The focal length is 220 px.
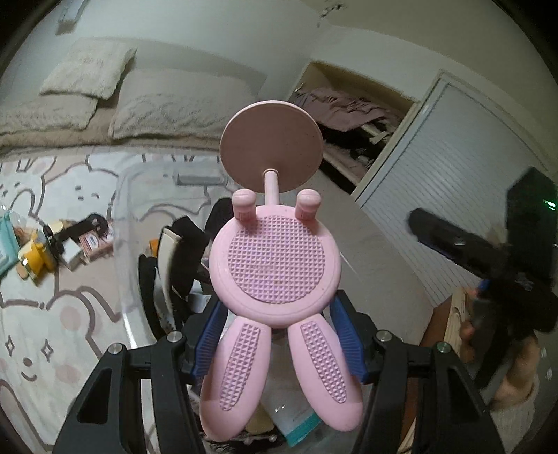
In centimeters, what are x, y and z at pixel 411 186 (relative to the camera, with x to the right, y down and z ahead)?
(57.8, -22.6, 77.1)

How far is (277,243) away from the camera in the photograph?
0.12 metres

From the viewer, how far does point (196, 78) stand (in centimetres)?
72.4

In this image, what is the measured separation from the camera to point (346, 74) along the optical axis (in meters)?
0.95

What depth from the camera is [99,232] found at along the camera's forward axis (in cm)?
32.2

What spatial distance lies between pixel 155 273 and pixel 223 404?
167mm

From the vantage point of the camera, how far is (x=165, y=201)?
1.607 ft

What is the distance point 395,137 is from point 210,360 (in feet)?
3.36

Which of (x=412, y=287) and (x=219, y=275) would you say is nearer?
(x=219, y=275)

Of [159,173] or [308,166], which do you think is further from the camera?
[159,173]

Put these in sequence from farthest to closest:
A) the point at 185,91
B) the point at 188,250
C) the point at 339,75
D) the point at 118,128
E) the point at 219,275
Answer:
the point at 339,75 > the point at 185,91 > the point at 118,128 > the point at 188,250 > the point at 219,275

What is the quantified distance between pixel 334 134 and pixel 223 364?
1.29 metres

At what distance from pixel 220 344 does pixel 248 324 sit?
1.7 centimetres

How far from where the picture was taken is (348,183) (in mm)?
1066

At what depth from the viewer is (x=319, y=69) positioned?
3.616ft

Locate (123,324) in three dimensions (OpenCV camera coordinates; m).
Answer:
(-0.242, 0.135, 0.255)

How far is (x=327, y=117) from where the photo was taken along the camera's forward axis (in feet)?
3.32

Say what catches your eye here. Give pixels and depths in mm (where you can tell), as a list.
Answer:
- pink bunny-shaped phone stand [276, 262]: 109 mm
- bear-print rug [42, 314]
- clear plastic container [120, 244]
